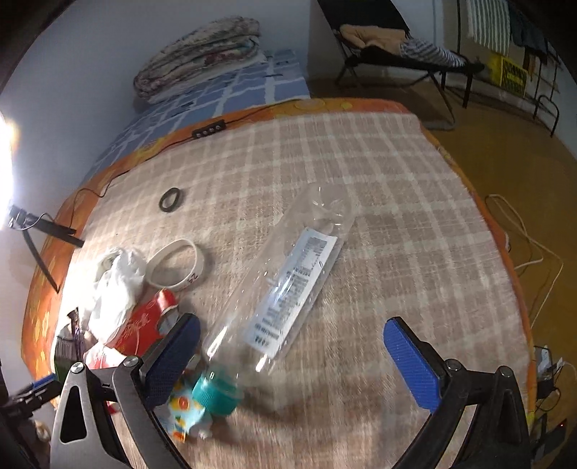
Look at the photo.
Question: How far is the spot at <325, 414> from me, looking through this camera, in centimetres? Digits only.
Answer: 13.0

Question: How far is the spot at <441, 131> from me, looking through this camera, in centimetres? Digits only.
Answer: 79.2

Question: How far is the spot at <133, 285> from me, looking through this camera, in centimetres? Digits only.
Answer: 17.3

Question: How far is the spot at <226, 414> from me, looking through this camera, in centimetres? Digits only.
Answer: 11.5

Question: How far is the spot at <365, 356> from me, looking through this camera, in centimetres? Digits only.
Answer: 14.8

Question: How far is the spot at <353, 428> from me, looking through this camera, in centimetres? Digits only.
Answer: 12.1

